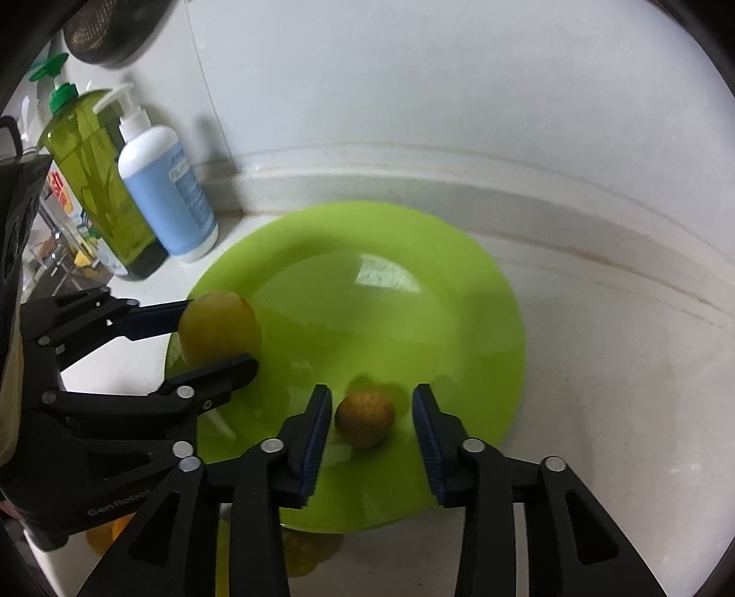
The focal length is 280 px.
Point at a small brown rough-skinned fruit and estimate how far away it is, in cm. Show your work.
Location: (366, 413)
Edges: (340, 402), (388, 432)
Span in pixels = √((388 − 340)² + (432 − 402)²) = 57 px
True span ≈ 2.5 cm
Depth = focal length × true span ÷ span in pixels = 280 × 2.5 ÷ 57 = 12.3 cm
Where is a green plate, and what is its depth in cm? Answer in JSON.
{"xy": [361, 293], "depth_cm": 18.1}
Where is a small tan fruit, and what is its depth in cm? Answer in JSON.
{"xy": [218, 326], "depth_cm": 12.4}
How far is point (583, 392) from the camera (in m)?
0.132
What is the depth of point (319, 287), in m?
0.188
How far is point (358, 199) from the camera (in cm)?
22.3
